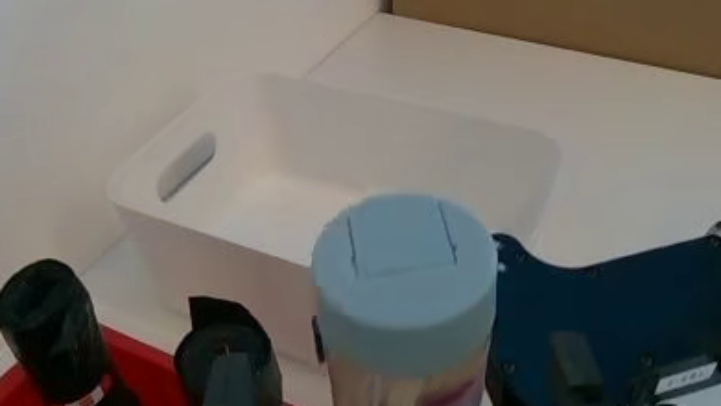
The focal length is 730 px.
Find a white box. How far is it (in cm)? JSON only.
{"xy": [225, 202], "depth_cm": 66.1}
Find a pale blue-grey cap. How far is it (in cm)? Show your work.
Location: (406, 266)
Endpoints: (404, 194), (404, 375)
Size in the image = 375 - 194 = 181 px
Physical size ~ 4.8 cm
Distance from the camera = focal length * physical size / size in the image = 730 * 4.8 / 181 = 19.4 cm
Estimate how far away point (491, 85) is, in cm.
83.0
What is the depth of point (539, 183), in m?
0.567
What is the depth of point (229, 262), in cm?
48.0
